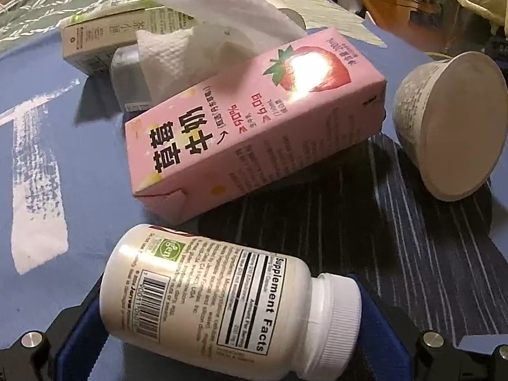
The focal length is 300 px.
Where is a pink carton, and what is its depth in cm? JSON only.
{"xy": [283, 109], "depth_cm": 11.8}
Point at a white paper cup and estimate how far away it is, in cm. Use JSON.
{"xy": [450, 105], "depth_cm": 14.6}
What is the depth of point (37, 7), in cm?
127.3
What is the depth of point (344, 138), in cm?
13.3
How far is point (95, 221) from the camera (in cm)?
16.2
